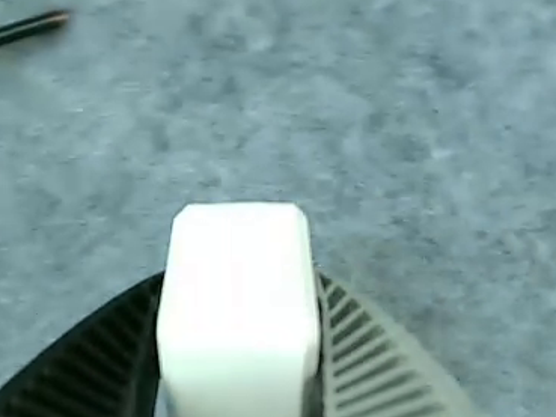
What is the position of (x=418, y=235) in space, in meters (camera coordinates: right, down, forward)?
(0.031, 0.006, 0.154)

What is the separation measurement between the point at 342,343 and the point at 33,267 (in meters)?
0.09

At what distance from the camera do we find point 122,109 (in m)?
0.14

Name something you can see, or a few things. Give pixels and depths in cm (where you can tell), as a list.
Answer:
- grey carpet [472, 59]: 13.8 cm
- white rounded plastic block [234, 392]

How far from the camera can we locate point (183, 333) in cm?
10.7

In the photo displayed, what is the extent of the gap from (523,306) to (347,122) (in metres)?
0.06

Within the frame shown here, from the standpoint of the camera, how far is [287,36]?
136 millimetres

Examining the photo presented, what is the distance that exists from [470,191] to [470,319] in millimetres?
32

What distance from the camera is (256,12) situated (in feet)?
0.44

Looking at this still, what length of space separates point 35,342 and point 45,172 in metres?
0.05

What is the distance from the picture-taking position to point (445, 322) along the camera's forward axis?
0.16 metres

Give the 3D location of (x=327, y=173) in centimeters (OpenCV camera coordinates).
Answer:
(1.1, -0.8, 14.9)

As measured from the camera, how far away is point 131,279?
15.9 centimetres

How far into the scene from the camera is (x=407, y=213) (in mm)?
152

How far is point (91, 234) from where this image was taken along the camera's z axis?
0.15 metres
